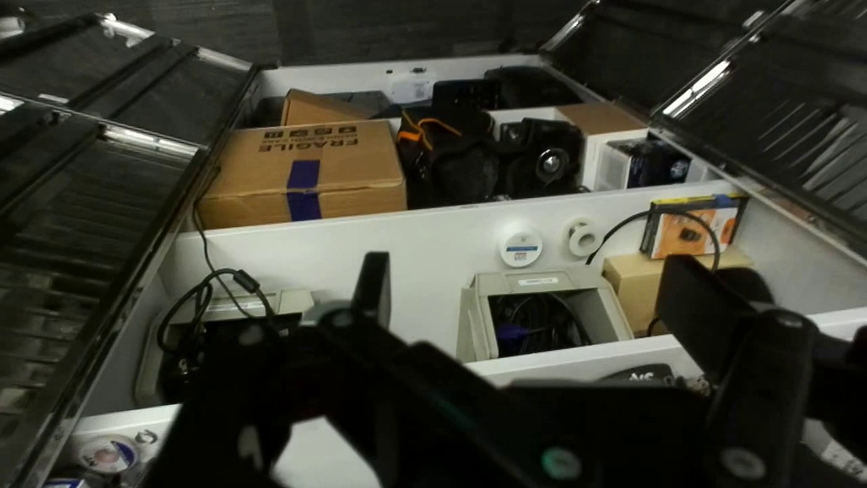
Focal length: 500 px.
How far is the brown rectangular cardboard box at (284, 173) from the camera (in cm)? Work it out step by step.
Real size ≈ 30.7 cm
Edge pixels: (214, 180), (399, 163)
Apparent size = sqrt((399 - 214)^2 + (180 - 163)^2) = 186 px
Depth = focal length * real size / apparent size = 500 * 30.7 / 186 = 82.5 cm
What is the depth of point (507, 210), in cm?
75.0
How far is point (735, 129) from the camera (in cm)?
80.8
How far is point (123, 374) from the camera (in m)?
0.555
